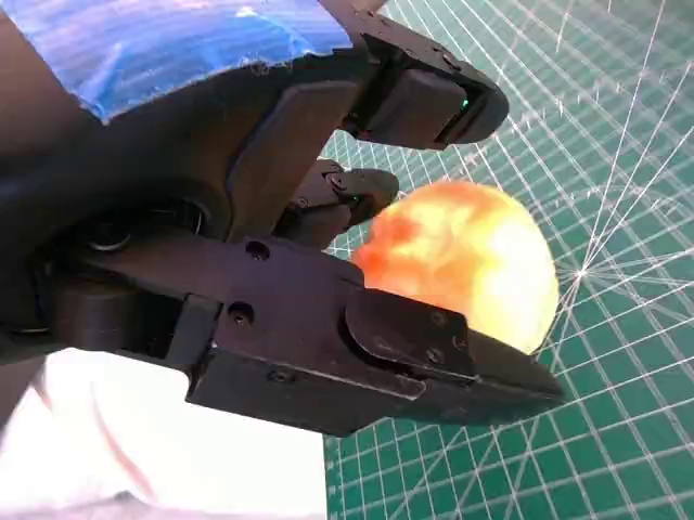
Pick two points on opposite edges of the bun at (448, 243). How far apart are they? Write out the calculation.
Actual span ≈ 6.5 cm
Edge pixels: (378, 214), (559, 291)
Span in the image = √((559 − 378)² + (291 − 214)²) = 197 px
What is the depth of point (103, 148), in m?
0.053
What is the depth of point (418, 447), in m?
0.156
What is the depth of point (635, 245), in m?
0.137
